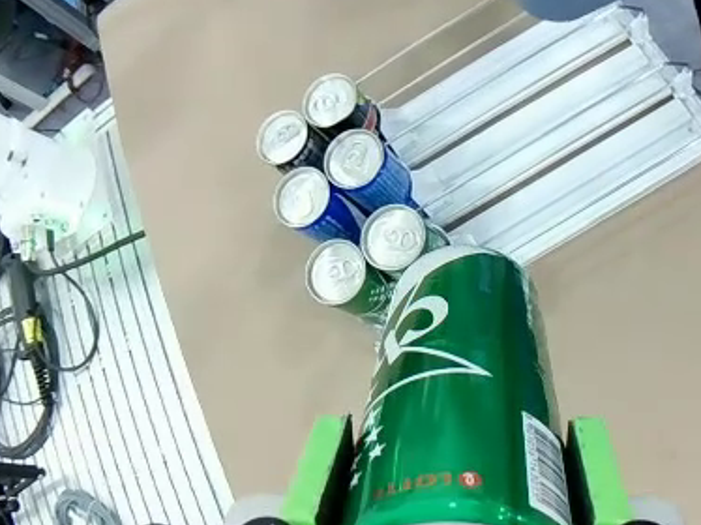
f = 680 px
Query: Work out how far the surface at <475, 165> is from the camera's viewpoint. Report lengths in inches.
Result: 25.2in.
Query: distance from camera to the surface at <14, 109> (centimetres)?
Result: 233.6cm.
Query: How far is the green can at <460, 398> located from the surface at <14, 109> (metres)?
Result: 2.643m.
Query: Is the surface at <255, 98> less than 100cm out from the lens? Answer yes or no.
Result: Yes.
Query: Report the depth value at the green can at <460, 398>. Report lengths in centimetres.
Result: 12.9cm.
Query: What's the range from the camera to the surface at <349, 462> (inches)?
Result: 5.4in.
